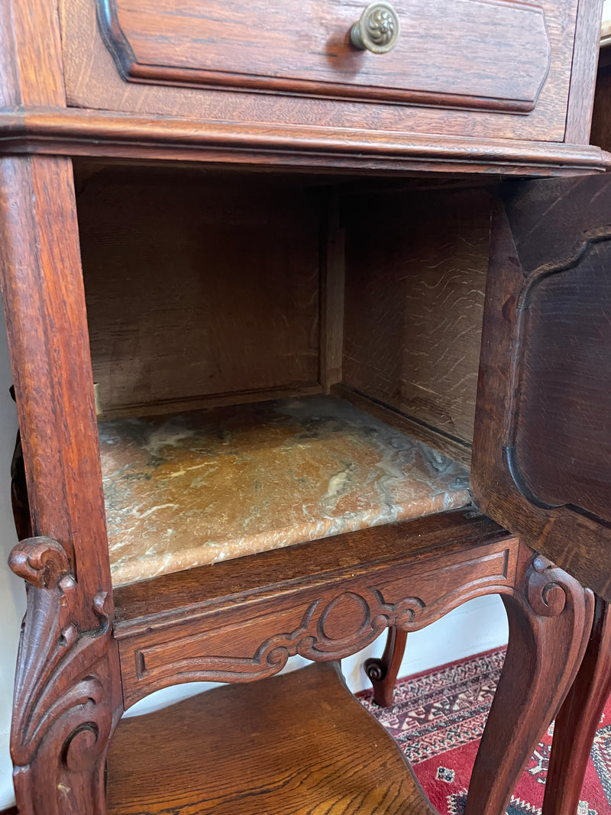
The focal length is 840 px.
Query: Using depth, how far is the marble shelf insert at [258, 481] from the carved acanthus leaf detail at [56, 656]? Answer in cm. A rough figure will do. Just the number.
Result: 24
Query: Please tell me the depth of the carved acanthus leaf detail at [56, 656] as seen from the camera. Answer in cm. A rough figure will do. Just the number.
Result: 52
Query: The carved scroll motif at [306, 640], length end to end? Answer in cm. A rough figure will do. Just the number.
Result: 21
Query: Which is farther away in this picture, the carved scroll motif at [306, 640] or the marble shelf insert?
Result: marble shelf insert
